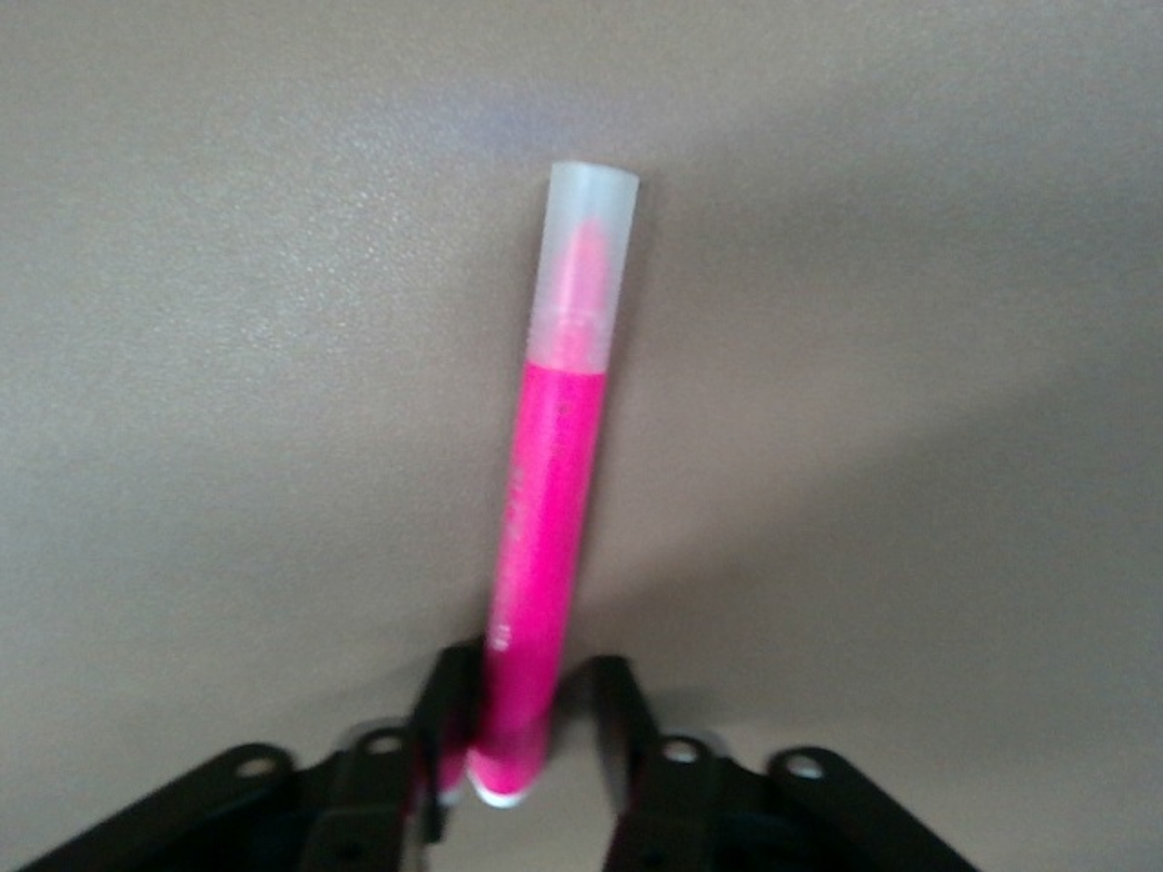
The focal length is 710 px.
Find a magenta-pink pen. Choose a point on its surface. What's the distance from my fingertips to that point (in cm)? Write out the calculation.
Where the fingertips would meet: pixel (539, 694), depth ≈ 16.4 cm
Magenta-pink pen: pixel (591, 198), depth ≈ 12.5 cm
Ahead = object depth − fingertip depth = 12.5 − 16.4 = -3.9 cm
Right of the fingertips ≈ 1.2 cm
Down from the fingertips ≈ -10.2 cm
Total distance = √(ahead² + right² + down²) = √((-3.9)² + 1.2² + (-10.2)²) = 11.0 cm
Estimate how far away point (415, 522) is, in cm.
15.1
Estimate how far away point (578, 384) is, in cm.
12.9
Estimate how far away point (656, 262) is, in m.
0.133
